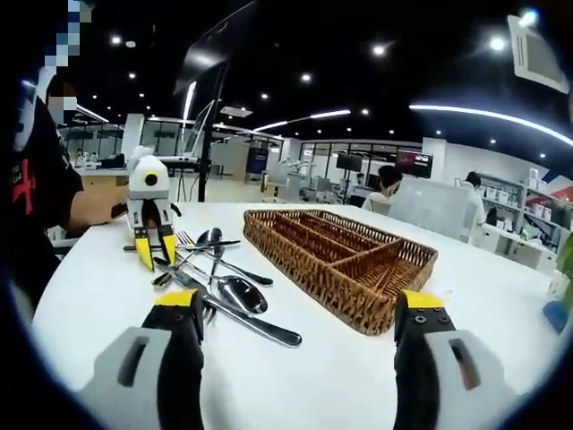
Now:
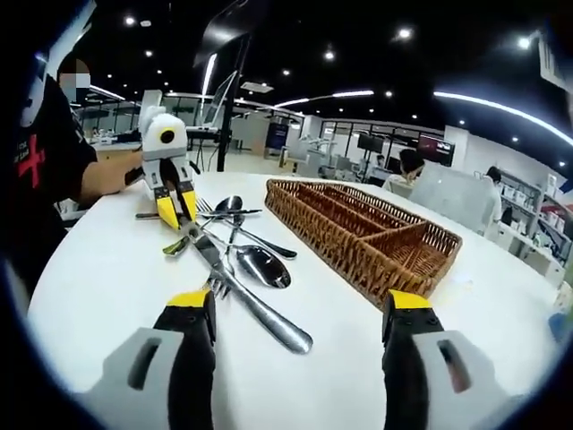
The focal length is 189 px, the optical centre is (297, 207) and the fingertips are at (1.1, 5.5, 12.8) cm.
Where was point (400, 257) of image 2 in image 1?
[374, 276]
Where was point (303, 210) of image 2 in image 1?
[277, 240]
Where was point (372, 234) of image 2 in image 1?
[343, 258]
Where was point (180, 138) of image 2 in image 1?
[162, 182]
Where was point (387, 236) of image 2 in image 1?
[357, 259]
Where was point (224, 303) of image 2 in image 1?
[209, 327]
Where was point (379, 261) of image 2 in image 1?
[346, 284]
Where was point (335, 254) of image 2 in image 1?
[308, 280]
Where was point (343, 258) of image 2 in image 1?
[315, 283]
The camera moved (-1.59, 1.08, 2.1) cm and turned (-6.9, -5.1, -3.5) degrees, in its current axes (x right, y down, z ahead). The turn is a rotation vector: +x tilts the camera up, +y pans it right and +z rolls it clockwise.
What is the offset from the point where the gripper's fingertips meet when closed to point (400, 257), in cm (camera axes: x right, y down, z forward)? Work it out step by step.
Same point in image 1: (374, 276)
Lens distortion: too large to triangulate
Depth by eye ≈ 25.7 cm
Right of the camera ≈ 16.2 cm
Down from the camera ≈ 7.8 cm
Offset = (right, down, depth) - fingertips = (16.2, 7.8, 25.7) - (1.1, 5.5, 12.8) = (15.1, 2.3, 12.9) cm
Between the fingers? no
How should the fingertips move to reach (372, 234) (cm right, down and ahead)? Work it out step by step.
Same point in image 1: (343, 258)
Lens distortion: too large to triangulate
Depth by eye ≈ 27.1 cm
Right of the camera ≈ 11.4 cm
Down from the camera ≈ 4.0 cm
Offset = (right, down, depth) - fingertips = (11.4, 4.0, 27.1) - (1.1, 5.5, 12.8) = (10.3, -1.5, 14.3) cm
Between the fingers? no
